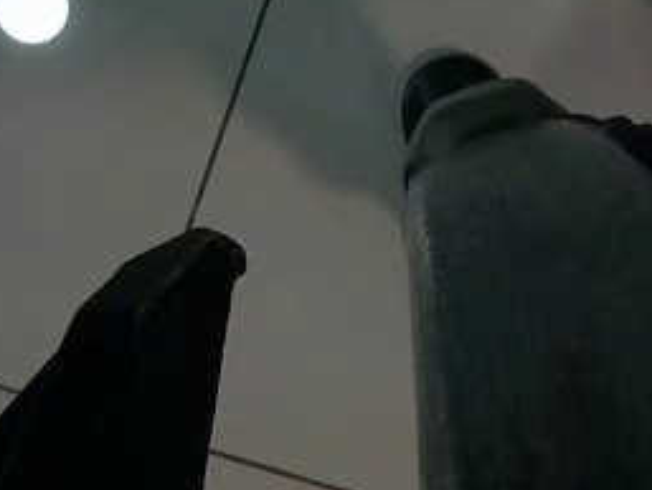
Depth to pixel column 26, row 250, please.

About 66.2 cm.

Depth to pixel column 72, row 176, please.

About 64.6 cm.

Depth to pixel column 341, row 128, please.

About 63.3 cm.

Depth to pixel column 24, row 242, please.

About 66.0 cm.

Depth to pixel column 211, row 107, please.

About 63.1 cm.

